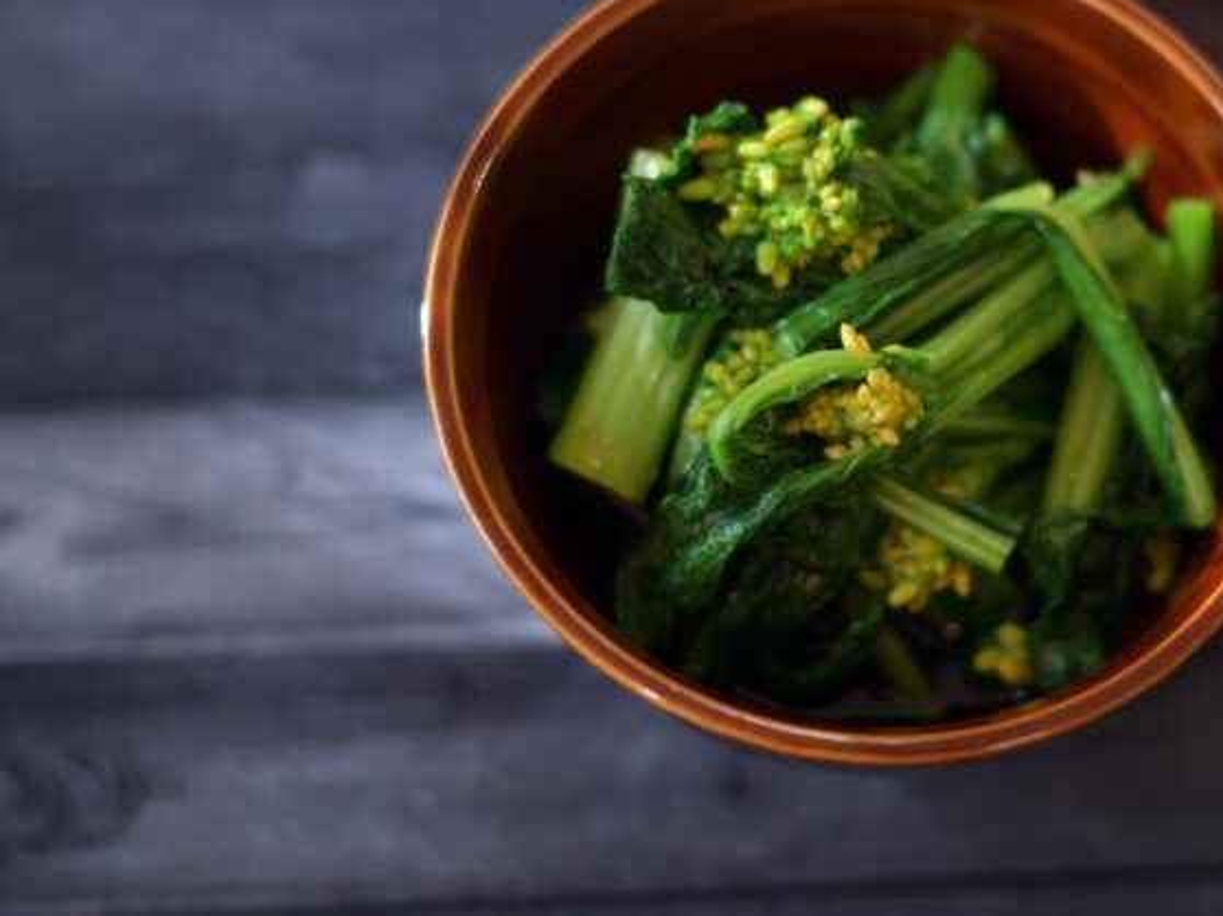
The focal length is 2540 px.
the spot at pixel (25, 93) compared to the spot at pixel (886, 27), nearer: The spot at pixel (886, 27).
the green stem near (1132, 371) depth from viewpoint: 32.3 cm.
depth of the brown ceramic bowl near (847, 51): 34.4 cm.
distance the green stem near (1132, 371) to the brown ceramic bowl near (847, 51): 6.0 cm.
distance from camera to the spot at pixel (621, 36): 32.2 cm.
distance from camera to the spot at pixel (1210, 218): 33.2 cm.
